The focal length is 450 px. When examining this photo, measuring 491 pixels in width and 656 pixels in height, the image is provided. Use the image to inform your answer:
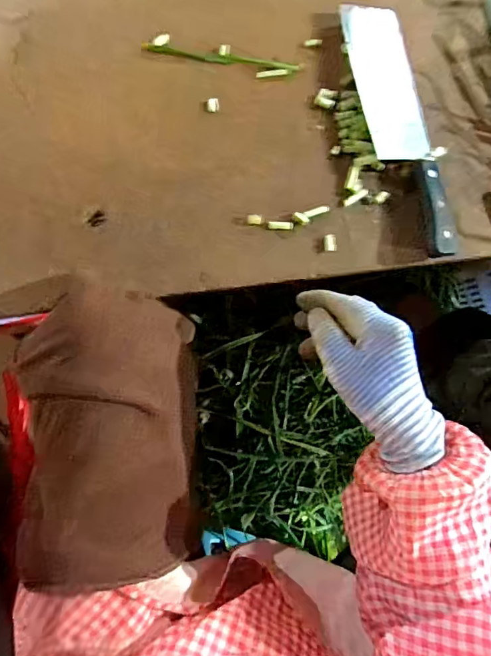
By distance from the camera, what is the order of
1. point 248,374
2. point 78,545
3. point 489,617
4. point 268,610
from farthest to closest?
point 248,374, point 268,610, point 78,545, point 489,617

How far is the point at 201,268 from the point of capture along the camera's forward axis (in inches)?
16.73

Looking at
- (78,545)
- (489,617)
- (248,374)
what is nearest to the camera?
(489,617)

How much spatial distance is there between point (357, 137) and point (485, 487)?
336 mm

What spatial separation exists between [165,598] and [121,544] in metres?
0.060

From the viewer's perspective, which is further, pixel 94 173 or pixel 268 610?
pixel 94 173

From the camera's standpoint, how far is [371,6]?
474 mm

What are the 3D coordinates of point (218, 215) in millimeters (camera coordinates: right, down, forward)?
(-26, -108, 434)

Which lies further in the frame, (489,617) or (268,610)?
(268,610)

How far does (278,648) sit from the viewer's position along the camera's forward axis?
0.339 metres

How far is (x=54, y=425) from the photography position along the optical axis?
0.335m

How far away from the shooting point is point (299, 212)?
439mm

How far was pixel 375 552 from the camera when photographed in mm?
355

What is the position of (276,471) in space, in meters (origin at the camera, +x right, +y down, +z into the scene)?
(0.047, 0.215, 0.687)

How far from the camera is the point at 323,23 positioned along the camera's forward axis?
0.465m

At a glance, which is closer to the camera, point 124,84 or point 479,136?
point 124,84

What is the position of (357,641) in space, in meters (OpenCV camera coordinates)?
(0.094, 0.263, 0.386)

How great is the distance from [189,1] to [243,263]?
0.893 feet

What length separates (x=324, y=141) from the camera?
45.4cm

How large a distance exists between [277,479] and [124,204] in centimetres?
45.9

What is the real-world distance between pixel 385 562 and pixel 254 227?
30.3cm

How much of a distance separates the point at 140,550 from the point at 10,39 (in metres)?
0.469

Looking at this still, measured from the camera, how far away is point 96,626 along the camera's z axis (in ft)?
1.087
